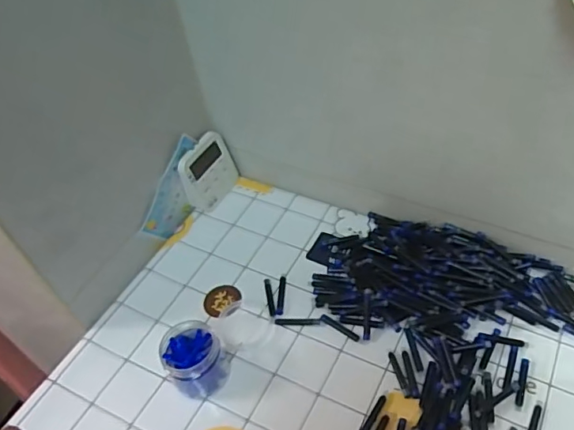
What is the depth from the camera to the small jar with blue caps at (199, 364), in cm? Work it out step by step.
Edges: (194, 321), (194, 398)
Real span across the line of sight ≈ 7.2 cm
Span in pixels = 398 − 321 = 77 px
Focal length ≈ 520 px
Distance from the camera = focal length × real span ÷ span in pixels = 520 × 7.2 ÷ 77 = 48.6 cm
